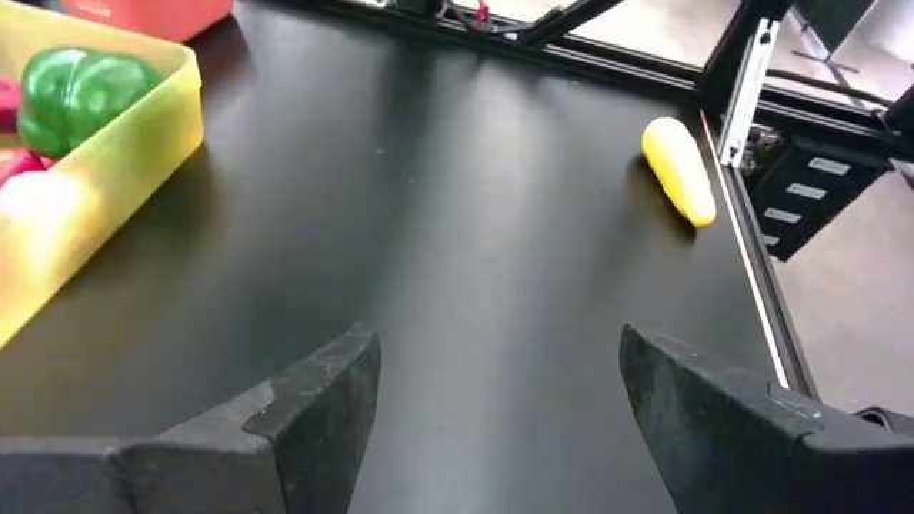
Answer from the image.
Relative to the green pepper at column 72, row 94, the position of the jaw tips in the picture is lower.
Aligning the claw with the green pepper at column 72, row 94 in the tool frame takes 24.2 centimeters left and 5.6 centimeters up.
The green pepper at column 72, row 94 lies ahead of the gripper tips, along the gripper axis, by 19.2 centimeters.
